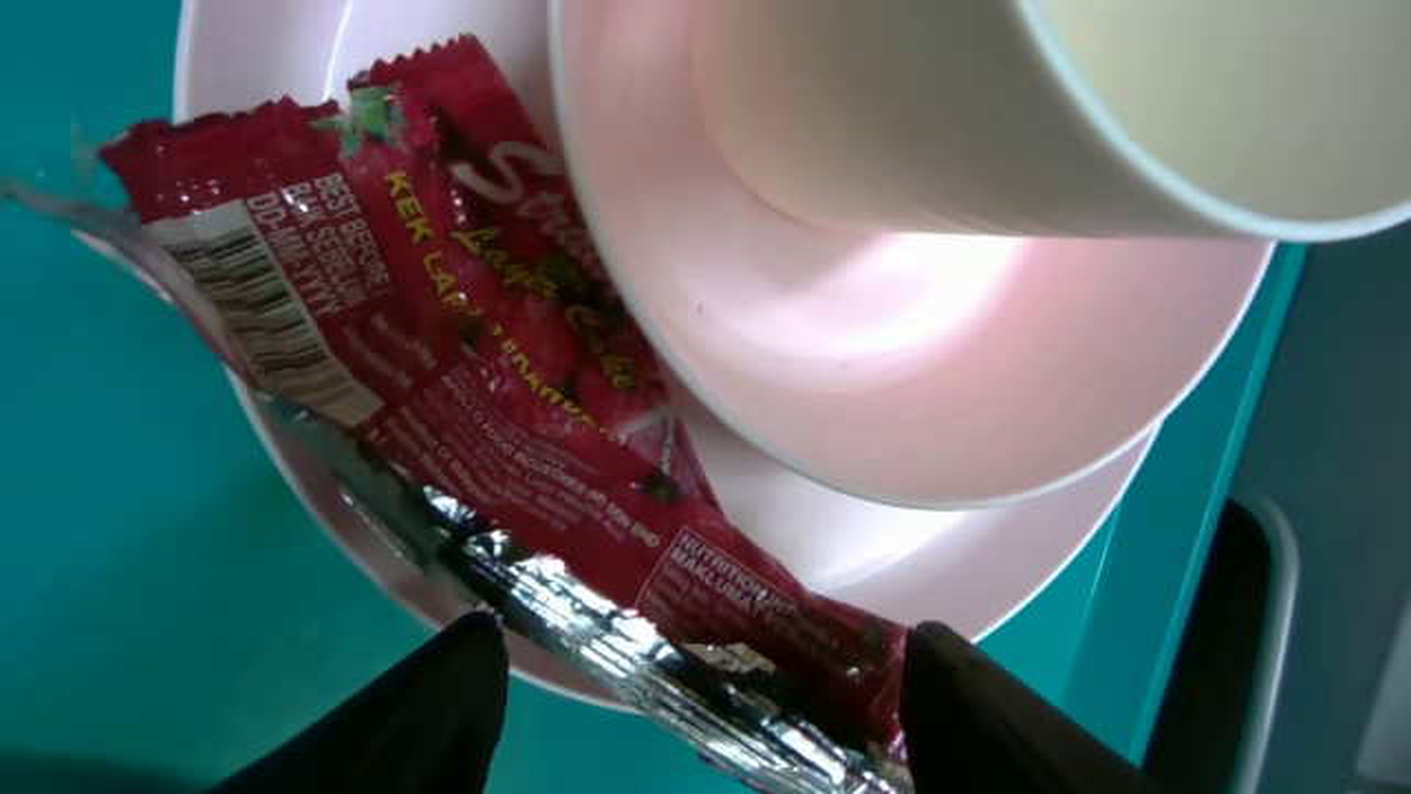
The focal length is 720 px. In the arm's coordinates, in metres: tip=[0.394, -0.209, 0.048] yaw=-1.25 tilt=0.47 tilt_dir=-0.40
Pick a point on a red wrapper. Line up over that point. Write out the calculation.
Red wrapper: pixel (369, 228)
Where the gripper would land: (700, 652)
Gap right in the picture ≈ -0.042 m
Gap up in the picture ≈ 0.056 m
Picture right, in the arm's axes = (cos(yaw), sin(yaw)) = (cos(-1.25), sin(-1.25)) = (0.315, -0.949)
Picture up, in the arm's axes = (-sin(yaw), cos(yaw)) = (0.949, 0.315)
Move = gap right × picture right + gap up × picture up = -0.042 × (0.315, -0.949) + 0.056 × (0.949, 0.315) = (0.040, 0.057) m
Goal = tip + move = (0.394, -0.209) + (0.040, 0.057) = (0.434, -0.152) m
Length of the move = √(0.040² + 0.057²) = 0.070 m
Lined up before the move (within 0.02 m)? 0.070 ≥ 0.02, so no
